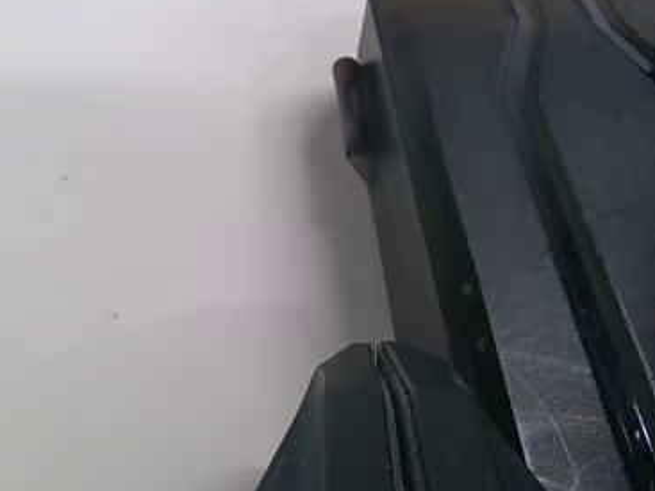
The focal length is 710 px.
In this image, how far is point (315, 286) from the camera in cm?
13.2

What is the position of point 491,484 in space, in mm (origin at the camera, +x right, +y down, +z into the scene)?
(15, 22, 63)

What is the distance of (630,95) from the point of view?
132 millimetres

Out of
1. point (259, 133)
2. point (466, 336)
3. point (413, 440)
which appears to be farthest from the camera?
point (259, 133)

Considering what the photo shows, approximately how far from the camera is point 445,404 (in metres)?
0.072

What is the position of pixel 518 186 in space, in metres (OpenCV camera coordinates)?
(0.030, -0.009, 0.113)

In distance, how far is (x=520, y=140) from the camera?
12.0 cm

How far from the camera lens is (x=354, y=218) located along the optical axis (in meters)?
0.144

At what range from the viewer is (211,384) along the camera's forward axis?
115mm

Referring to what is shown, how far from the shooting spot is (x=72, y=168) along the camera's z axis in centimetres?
14.1

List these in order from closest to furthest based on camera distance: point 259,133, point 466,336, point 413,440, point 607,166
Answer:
point 413,440 < point 466,336 < point 607,166 < point 259,133

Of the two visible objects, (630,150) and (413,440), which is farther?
(630,150)

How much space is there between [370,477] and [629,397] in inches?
1.74

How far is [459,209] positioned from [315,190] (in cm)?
4.5

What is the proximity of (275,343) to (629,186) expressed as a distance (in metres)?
0.064

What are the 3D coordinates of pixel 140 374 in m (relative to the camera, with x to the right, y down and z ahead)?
(-0.031, 0.021, 0.115)

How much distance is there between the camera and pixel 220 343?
0.395 feet

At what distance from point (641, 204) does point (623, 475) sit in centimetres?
4.8

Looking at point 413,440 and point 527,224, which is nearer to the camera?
point 413,440

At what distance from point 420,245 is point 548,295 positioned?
20 millimetres

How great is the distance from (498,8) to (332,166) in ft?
0.151

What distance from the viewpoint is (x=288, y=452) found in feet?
0.222
